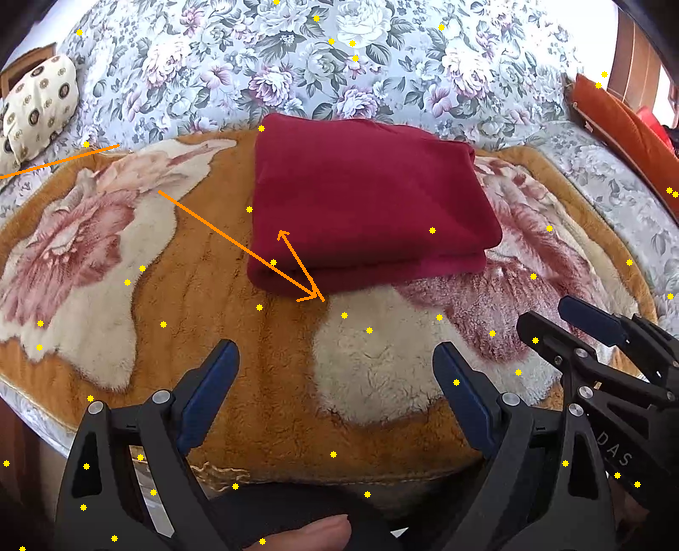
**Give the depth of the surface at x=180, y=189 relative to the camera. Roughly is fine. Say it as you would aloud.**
twenty-five centimetres

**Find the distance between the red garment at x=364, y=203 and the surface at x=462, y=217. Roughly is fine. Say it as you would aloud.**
seven centimetres

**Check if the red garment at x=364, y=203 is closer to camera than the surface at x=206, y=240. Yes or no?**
yes

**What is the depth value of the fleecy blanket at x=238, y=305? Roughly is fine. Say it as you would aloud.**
sixteen centimetres

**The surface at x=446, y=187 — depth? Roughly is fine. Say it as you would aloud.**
seventeen centimetres

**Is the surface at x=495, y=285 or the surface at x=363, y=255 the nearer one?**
the surface at x=363, y=255

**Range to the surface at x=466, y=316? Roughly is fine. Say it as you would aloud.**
seventeen centimetres

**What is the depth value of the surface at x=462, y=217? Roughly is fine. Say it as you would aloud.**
sixteen centimetres

